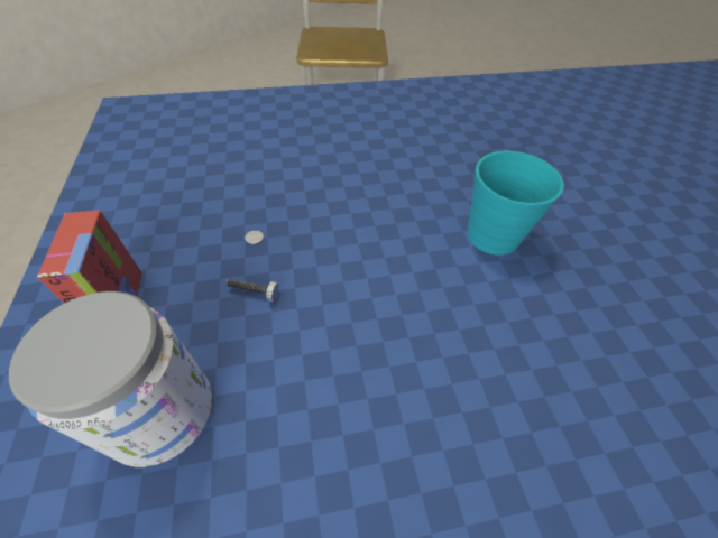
- camera-to-cup at (504, 215) distance: 0.374 m.
- depth to the bolt at (257, 288): 0.377 m.
- the surface at (518, 223) camera depth: 0.379 m.
